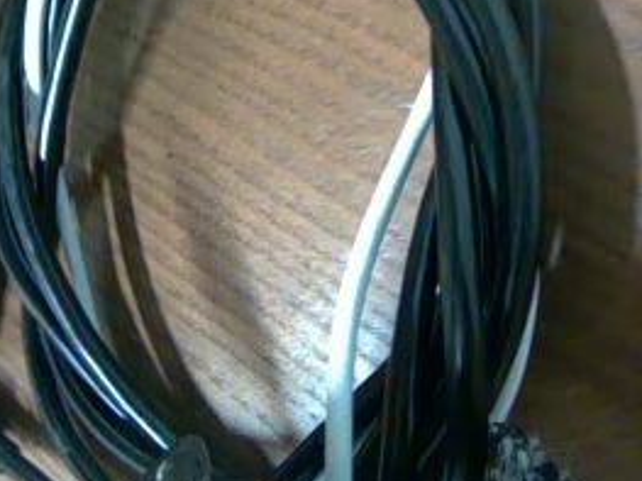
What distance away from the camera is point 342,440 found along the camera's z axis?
108mm

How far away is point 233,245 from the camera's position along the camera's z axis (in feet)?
0.438

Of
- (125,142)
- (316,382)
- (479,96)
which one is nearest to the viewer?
(479,96)

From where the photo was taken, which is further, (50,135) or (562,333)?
(50,135)

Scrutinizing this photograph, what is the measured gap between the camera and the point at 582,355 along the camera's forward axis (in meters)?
0.104

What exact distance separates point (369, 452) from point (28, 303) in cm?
6.6

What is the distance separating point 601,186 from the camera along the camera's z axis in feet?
0.339

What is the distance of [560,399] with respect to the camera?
0.106 meters

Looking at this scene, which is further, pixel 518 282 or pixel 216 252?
pixel 216 252

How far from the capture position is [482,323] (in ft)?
0.326

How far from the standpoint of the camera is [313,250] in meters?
0.125

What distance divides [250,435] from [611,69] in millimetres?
79

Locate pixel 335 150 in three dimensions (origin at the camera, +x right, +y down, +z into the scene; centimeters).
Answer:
(0.2, -1.4, 12.4)

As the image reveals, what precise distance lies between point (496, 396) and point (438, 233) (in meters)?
0.022

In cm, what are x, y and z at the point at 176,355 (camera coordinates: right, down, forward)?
(-2.5, 2.0, 14.0)

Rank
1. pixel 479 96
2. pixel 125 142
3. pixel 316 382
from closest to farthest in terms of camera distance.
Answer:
pixel 479 96, pixel 316 382, pixel 125 142

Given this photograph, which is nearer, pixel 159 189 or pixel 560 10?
pixel 560 10

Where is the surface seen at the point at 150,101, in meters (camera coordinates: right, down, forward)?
(-0.031, -0.025, 0.143)

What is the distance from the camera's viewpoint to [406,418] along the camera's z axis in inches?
4.08

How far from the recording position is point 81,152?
0.152 meters

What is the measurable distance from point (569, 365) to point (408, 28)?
0.175 feet

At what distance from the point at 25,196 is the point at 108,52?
0.032 meters

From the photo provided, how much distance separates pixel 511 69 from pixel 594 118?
14 mm
